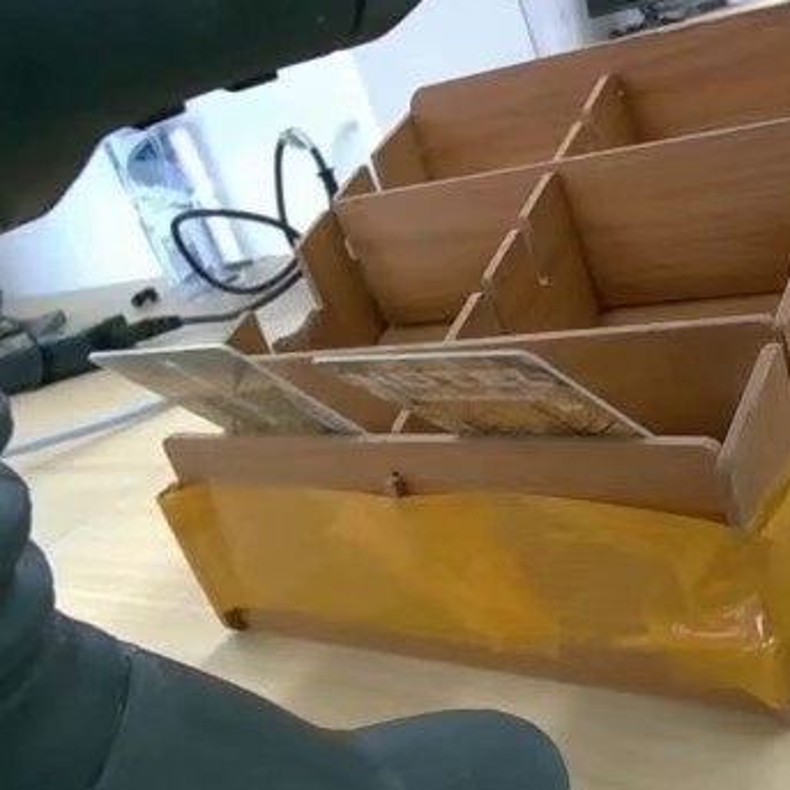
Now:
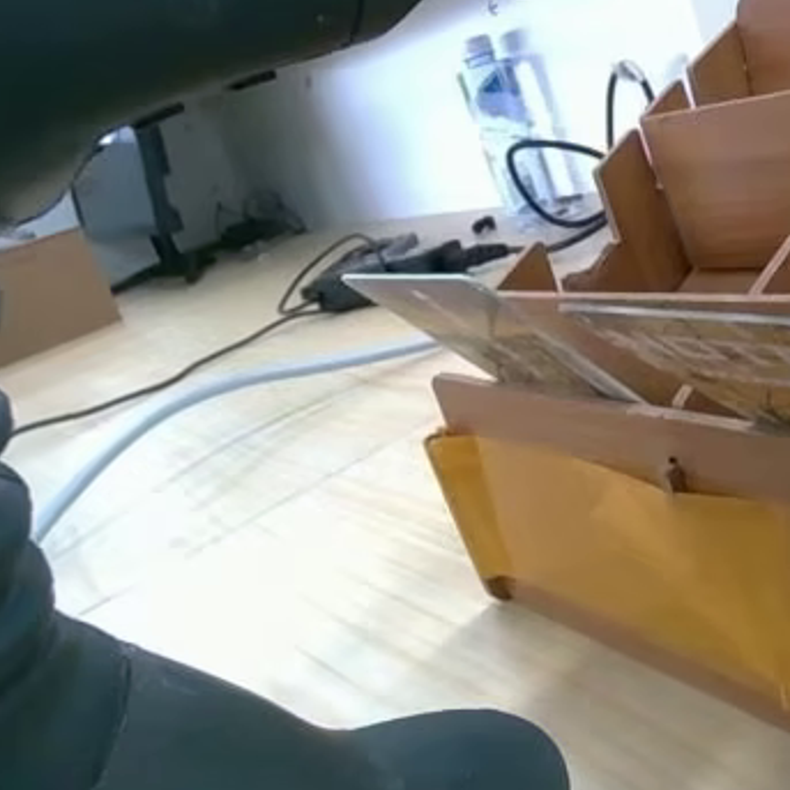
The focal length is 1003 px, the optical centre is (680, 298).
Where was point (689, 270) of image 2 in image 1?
[386, 326]
